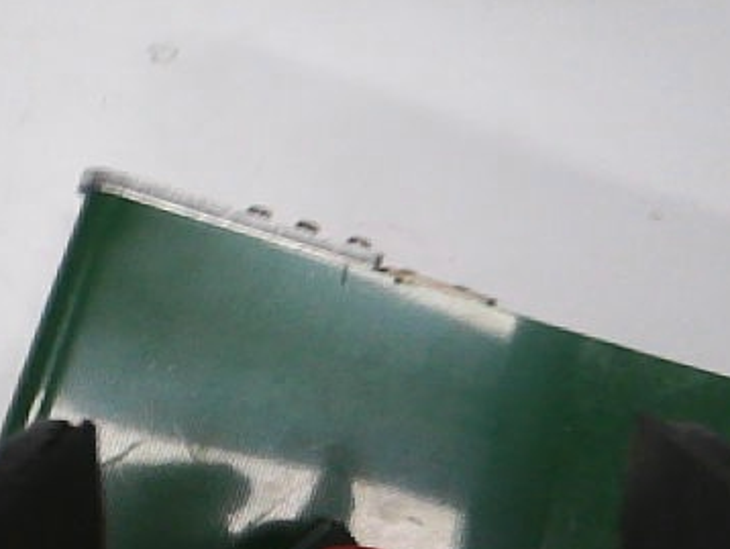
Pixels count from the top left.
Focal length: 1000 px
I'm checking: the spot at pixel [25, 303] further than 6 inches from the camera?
yes
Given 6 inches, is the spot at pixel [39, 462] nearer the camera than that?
yes
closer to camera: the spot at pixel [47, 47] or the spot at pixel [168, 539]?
the spot at pixel [168, 539]
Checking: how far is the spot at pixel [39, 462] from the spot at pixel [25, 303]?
8.5 inches
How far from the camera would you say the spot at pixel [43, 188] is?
12.4 inches
